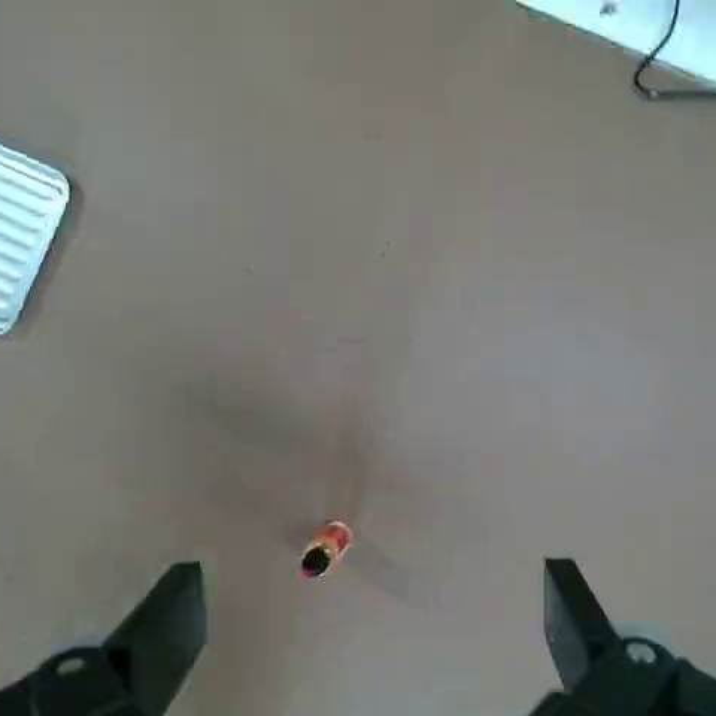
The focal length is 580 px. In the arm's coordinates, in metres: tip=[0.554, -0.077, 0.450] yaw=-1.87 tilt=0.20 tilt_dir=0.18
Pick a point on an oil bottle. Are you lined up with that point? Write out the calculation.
Oil bottle: at (322, 549)
Where the gripper would land: (444, 438)
Error right in the image ≈ -0.107 m
Error up in the image ≈ -0.094 m
Image right, in the arm's axes = (cos(yaw), sin(yaw)) = (cos(-1.87), sin(-1.87)) = (-0.295, -0.956)
Image up, in the arm's axes = (-sin(yaw), cos(yaw)) = (0.956, -0.295)
Move = error right × image right + error up × image up = -0.107 × (-0.295, -0.956) + (-0.094) × (0.956, -0.295) = (-0.058, 0.130) m
Goal = tip + move = (0.554, -0.077) + (-0.058, 0.130) = (0.496, 0.053) m
Distance to move = √((-0.058)² + 0.130²) = 0.142 m
Lined up (within 0.02 m)? 0.142 ≥ 0.02, so no
